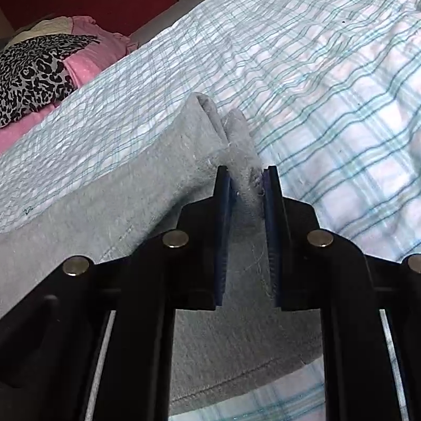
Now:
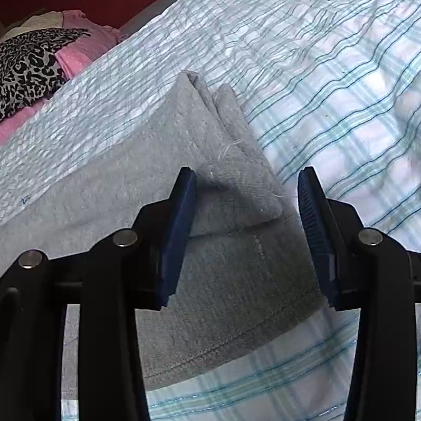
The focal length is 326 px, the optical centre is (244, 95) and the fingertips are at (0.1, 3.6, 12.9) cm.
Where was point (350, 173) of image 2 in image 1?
[362, 213]
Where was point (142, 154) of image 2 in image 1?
[146, 175]
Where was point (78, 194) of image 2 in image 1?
[81, 214]
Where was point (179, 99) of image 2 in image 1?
[187, 122]
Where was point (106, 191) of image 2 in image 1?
[109, 213]
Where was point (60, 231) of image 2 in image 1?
[62, 249]
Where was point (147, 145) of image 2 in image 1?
[152, 166]
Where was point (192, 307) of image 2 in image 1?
[196, 342]
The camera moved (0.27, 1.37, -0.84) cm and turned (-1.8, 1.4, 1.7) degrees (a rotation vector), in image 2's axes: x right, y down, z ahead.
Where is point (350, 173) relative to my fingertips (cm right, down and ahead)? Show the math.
Match in image 1: (362, 213)
Lens distortion: too large to triangulate
Depth ≈ 17.1 cm
Right of the camera ≈ 5.9 cm
Down from the camera ≈ 4.3 cm
From the fingertips = (right, down, depth) - fingertips = (5.9, 4.3, 17.1) - (0.1, 3.6, 12.9) = (5.8, 0.7, 4.2) cm
Would closing now pinch that exact spot? no
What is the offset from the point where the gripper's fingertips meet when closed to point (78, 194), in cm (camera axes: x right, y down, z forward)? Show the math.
Match in image 1: (81, 214)
Lens distortion: too large to triangulate
Depth ≈ 29.1 cm
Right of the camera ≈ -17.0 cm
Down from the camera ≈ 10.2 cm
From the fingertips = (right, down, depth) - fingertips = (-17.0, 10.2, 29.1) - (0.1, 3.6, 12.9) = (-17.1, 6.6, 16.2) cm
Would closing now pinch that exact spot? no
